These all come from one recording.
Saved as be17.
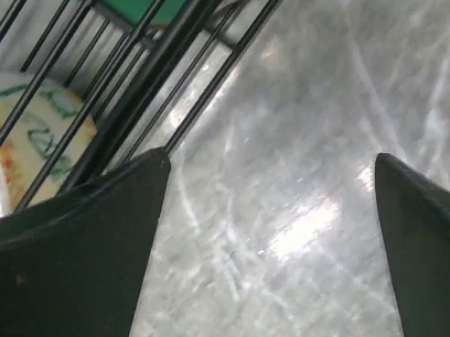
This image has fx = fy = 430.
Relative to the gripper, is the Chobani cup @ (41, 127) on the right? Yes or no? no
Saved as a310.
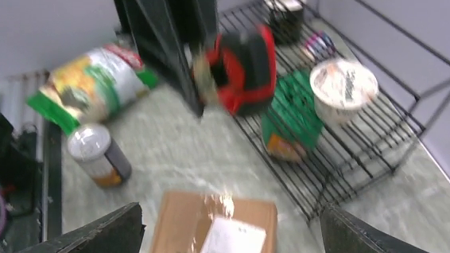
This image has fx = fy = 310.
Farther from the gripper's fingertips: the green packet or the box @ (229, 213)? green packet
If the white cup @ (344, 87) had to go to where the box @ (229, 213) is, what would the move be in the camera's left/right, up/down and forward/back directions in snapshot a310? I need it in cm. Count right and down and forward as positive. -16.3, +18.2, +0.3
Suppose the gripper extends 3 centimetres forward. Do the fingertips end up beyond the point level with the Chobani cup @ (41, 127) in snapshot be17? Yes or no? no
